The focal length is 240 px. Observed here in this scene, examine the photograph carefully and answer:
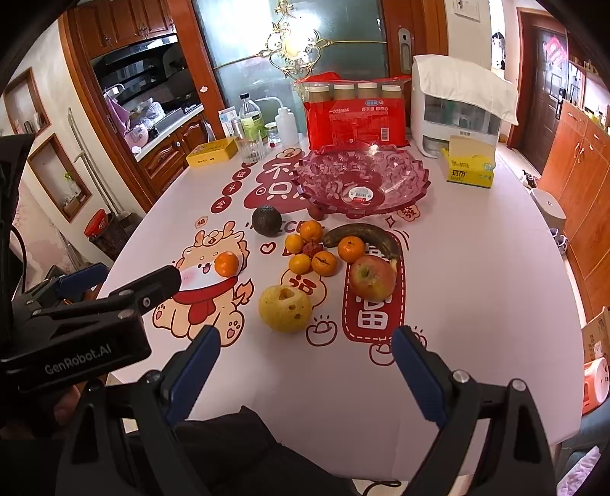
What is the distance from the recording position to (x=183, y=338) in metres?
0.343

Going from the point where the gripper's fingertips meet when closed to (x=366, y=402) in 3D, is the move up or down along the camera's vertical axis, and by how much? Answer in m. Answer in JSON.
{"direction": "down", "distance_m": 0.141}

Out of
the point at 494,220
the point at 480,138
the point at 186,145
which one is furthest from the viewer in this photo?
the point at 186,145

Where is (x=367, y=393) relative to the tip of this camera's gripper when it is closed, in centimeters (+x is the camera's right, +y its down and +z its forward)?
(7.8, 13.2, 12.9)

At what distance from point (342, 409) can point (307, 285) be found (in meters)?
0.196

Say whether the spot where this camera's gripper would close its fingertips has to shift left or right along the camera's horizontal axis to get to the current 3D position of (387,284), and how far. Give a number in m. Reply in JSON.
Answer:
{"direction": "right", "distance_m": 0.108}

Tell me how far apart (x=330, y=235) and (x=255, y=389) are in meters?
0.272

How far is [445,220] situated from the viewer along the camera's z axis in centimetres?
40.4

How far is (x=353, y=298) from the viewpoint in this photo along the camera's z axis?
0.343 metres

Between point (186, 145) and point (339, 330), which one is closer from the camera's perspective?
point (339, 330)

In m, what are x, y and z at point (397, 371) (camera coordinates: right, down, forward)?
(0.121, 0.145, 0.268)

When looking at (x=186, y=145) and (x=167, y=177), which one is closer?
(x=167, y=177)

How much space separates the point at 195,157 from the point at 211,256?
19.41 inches

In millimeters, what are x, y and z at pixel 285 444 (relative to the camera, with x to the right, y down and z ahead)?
(-26, 233, 232)

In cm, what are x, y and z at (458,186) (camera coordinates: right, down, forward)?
(37.5, -18.8, 46.0)

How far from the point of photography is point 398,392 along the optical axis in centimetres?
25.1

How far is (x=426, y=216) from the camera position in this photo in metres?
0.418

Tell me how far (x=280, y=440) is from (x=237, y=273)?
28.5 centimetres

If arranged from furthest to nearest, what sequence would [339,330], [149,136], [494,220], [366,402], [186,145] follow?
[186,145] → [149,136] → [494,220] → [339,330] → [366,402]

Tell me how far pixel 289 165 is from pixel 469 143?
49.0cm

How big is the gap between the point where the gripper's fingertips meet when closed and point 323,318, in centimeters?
21.0

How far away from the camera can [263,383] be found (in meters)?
0.288

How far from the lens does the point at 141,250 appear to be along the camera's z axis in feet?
1.667

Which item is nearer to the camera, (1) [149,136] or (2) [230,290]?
(2) [230,290]

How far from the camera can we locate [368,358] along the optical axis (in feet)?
0.942

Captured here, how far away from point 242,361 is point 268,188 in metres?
0.405

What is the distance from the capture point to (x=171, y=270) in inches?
4.87
